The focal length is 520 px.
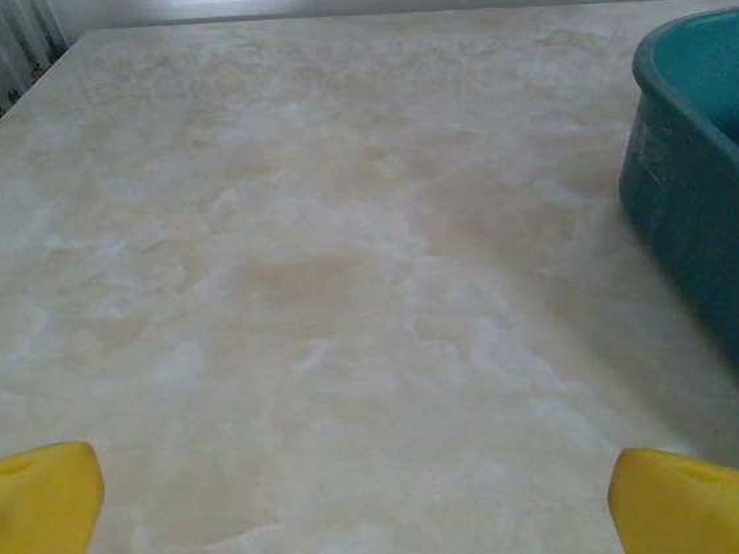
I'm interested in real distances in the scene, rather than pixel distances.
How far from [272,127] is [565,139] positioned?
157mm

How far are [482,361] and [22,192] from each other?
251 millimetres

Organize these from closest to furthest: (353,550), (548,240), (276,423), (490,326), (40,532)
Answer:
(40,532)
(353,550)
(276,423)
(490,326)
(548,240)

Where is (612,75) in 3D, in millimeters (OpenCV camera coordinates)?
(142, -118, 308)

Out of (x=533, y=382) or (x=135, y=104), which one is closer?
(x=533, y=382)

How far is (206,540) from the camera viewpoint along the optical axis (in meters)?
0.145

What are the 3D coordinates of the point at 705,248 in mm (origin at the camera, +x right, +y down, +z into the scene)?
(105, -9, 165)

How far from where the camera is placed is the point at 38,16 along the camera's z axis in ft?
1.371

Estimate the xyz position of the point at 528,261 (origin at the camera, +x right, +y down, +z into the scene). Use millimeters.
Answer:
(64, -6, 212)

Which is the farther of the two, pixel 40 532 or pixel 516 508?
pixel 516 508

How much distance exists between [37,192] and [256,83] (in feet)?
0.478

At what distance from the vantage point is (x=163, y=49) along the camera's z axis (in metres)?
0.375

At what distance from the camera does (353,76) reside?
1.073 feet

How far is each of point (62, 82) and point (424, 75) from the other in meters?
0.251

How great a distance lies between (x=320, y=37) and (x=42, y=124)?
19.4 centimetres

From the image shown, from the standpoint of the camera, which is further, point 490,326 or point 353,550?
point 490,326

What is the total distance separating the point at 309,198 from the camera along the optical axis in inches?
9.73

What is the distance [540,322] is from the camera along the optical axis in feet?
0.627

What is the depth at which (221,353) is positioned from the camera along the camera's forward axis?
189 mm

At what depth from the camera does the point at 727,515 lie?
0.068 meters

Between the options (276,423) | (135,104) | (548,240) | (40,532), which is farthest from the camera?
(135,104)

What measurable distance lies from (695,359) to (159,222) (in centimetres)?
22.7

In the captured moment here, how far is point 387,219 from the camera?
9.21 inches
